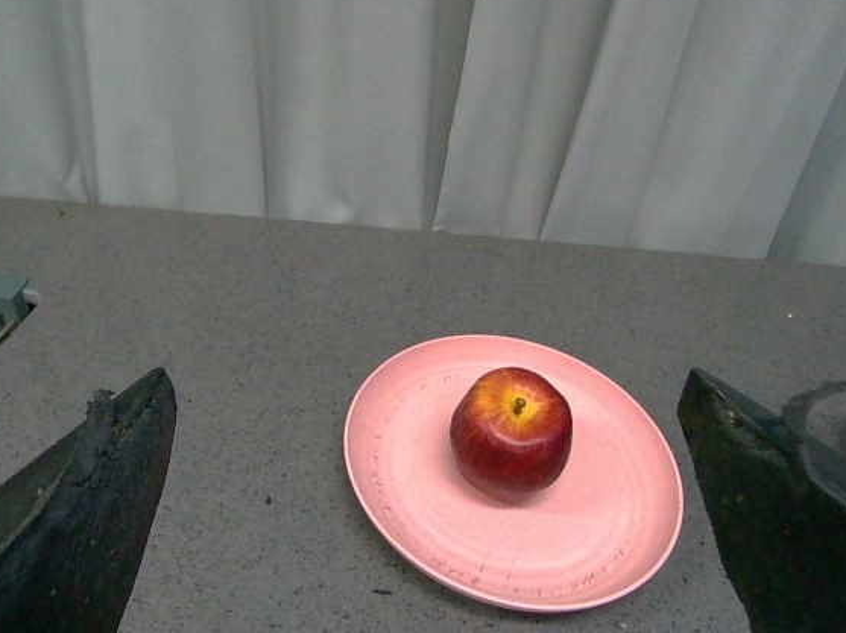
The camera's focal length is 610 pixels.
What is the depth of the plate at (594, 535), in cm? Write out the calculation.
True span: about 22.3 cm
Edge pixels: (356, 395), (669, 552)
Apparent span = sqrt((669 - 356)^2 + (552 - 395)^2) = 350 px
Distance = focal length * true span / apparent span = 610 * 22.3 / 350 = 38.9 cm
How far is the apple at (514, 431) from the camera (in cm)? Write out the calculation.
True span: about 8.3 cm
Edge pixels: (477, 488), (547, 382)
Apparent span = sqrt((547 - 477)^2 + (488 - 382)^2) = 127 px
Distance = focal length * true span / apparent span = 610 * 8.3 / 127 = 39.9 cm
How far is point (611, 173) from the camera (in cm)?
65.7
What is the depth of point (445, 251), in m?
0.69
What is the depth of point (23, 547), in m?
0.06
